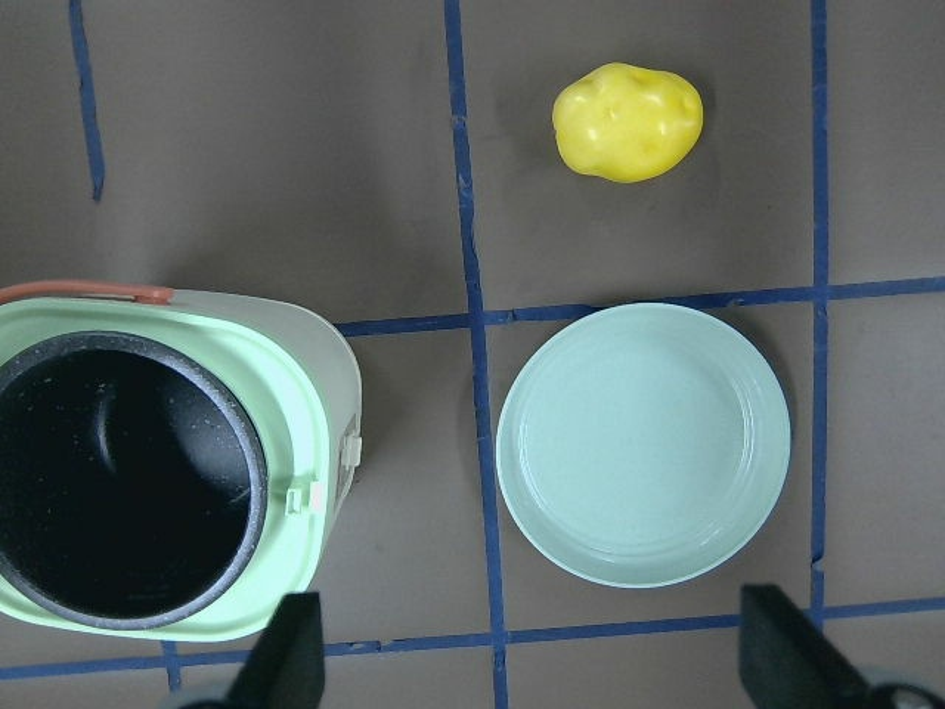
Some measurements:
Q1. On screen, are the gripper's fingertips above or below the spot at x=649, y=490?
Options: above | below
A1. below

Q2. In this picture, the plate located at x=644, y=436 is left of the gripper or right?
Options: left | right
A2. right

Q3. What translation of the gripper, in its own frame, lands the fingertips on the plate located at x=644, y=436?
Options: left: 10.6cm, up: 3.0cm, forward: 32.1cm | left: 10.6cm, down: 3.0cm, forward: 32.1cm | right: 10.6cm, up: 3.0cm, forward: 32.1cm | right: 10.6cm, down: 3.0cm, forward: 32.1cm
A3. right: 10.6cm, down: 3.0cm, forward: 32.1cm

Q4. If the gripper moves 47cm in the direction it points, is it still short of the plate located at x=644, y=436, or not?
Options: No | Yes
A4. No

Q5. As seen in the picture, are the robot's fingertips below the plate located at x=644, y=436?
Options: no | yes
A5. yes

